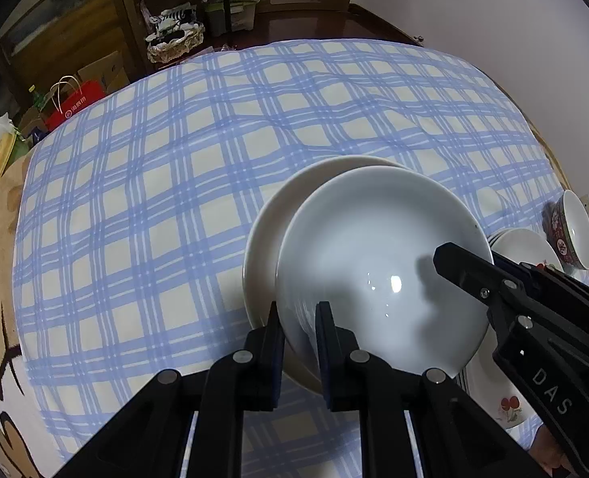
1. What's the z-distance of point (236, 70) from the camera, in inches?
The camera is 9.7 in from point (236, 70).
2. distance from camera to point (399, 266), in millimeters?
Somewhere near 131 mm.
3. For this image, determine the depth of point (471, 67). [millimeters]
Its depth is about 320 mm.
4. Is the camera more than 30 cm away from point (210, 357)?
No
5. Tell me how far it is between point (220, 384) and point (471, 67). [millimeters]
Straight line: 618 mm.
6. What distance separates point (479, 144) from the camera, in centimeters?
Point (479, 144) sits about 23.2 cm away.
